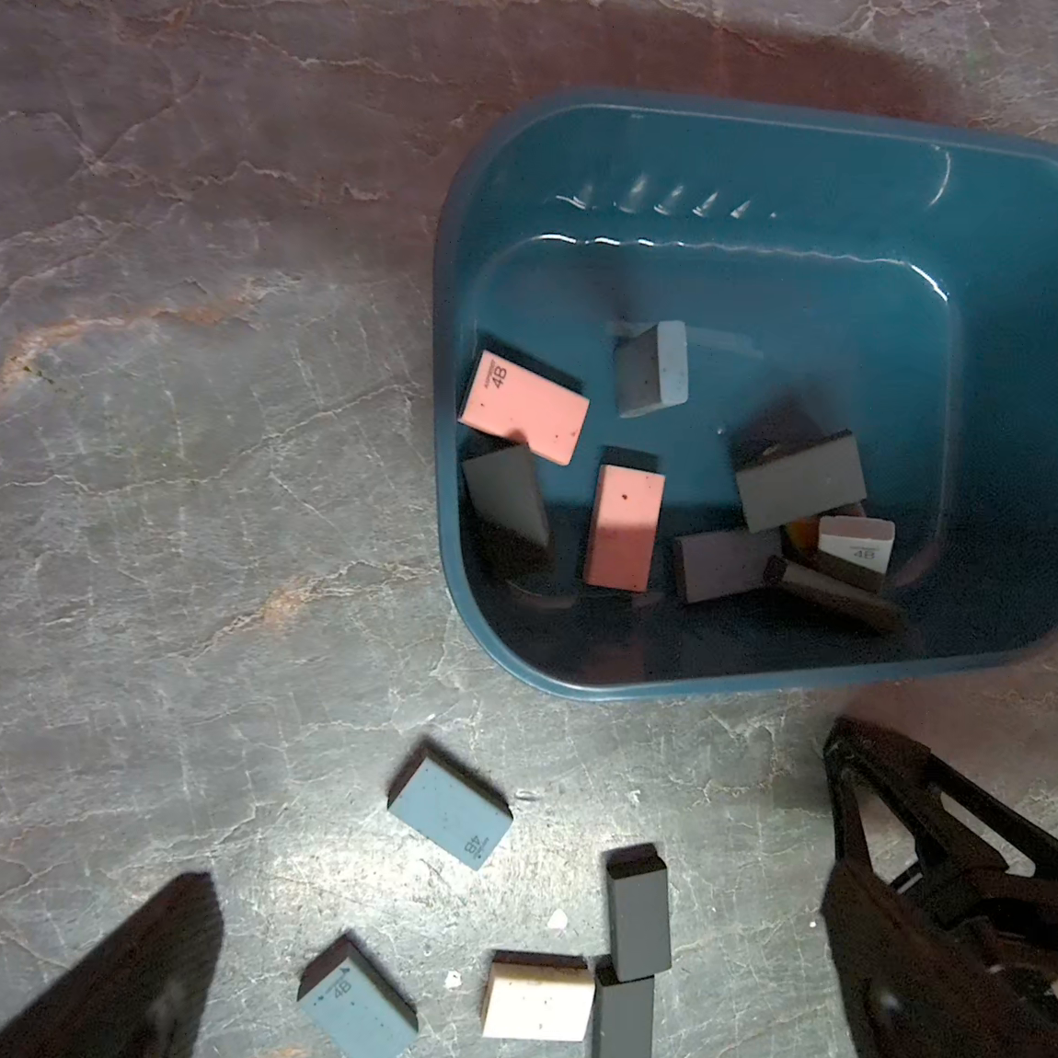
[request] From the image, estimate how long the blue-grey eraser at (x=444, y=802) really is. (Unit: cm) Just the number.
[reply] 4.4
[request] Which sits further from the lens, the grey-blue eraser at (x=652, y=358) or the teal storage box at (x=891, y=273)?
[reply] teal storage box
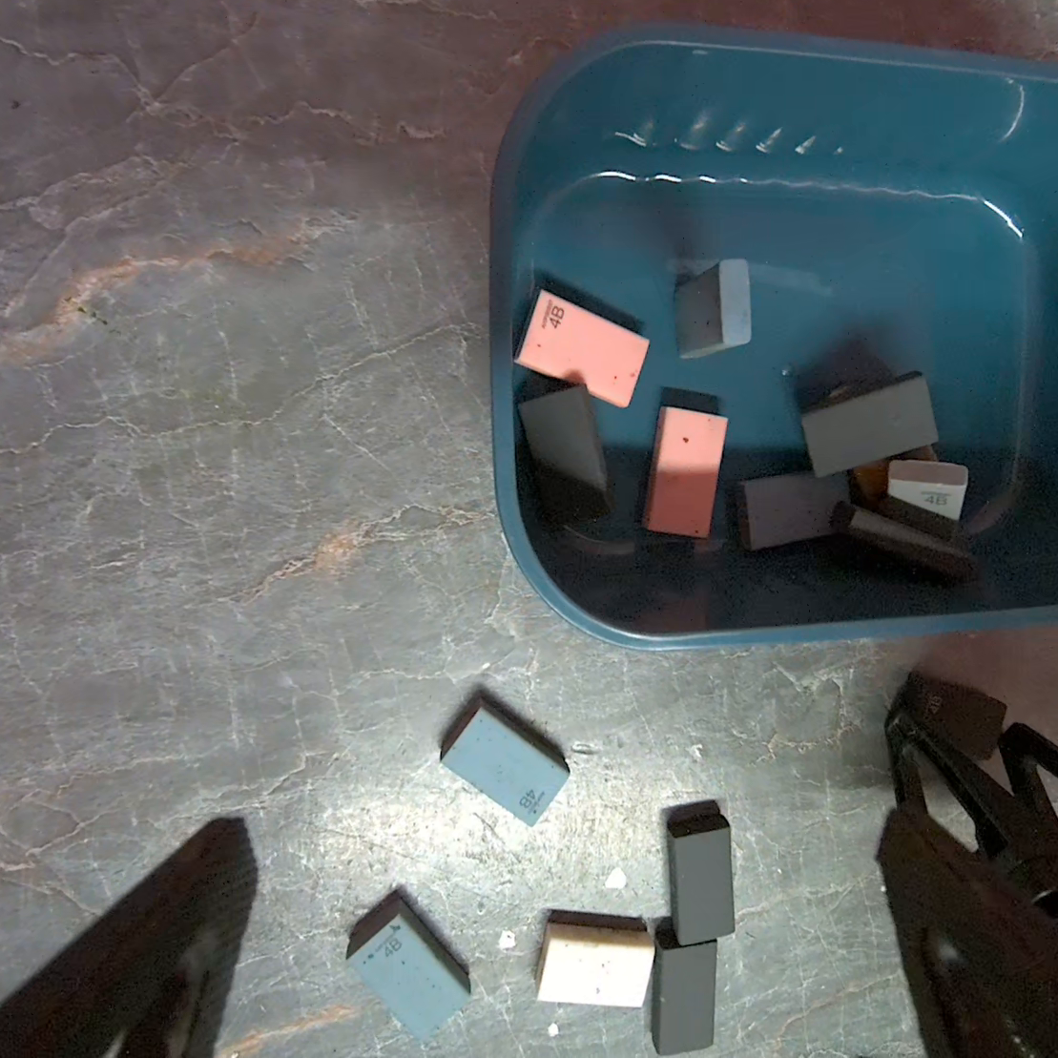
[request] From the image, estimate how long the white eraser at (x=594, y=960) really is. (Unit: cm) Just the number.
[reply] 4.6
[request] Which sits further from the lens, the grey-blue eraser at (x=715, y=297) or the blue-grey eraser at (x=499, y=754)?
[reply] blue-grey eraser
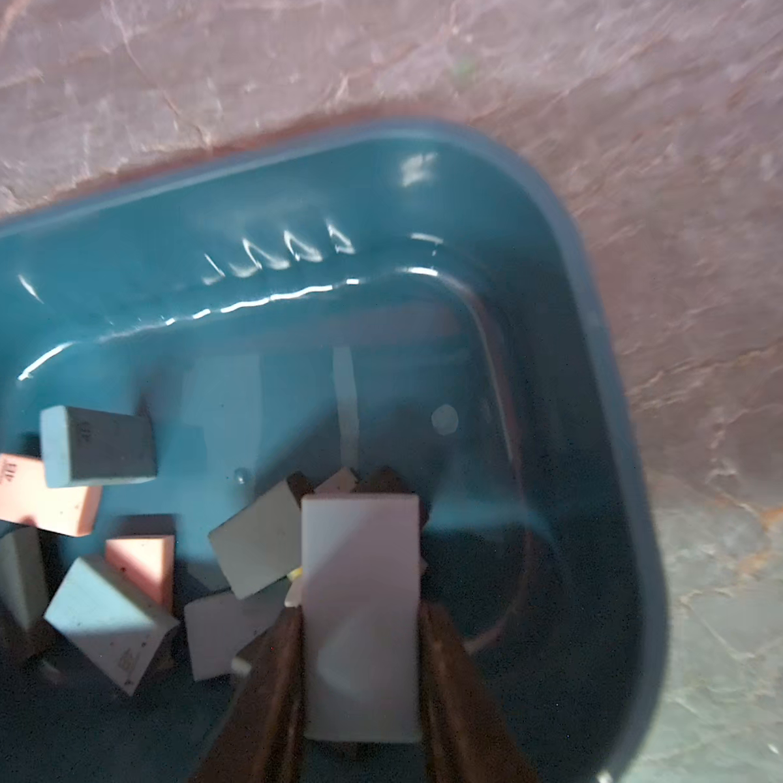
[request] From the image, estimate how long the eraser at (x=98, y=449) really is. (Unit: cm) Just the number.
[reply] 4.1
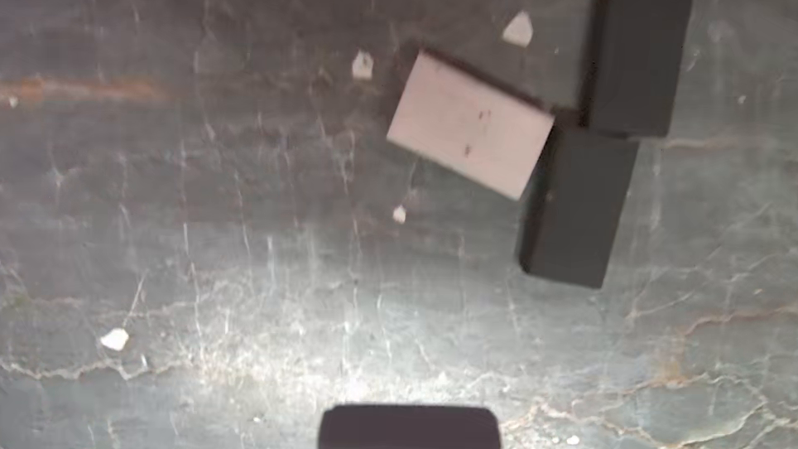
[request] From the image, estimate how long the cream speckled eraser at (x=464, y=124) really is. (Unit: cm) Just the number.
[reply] 4.4
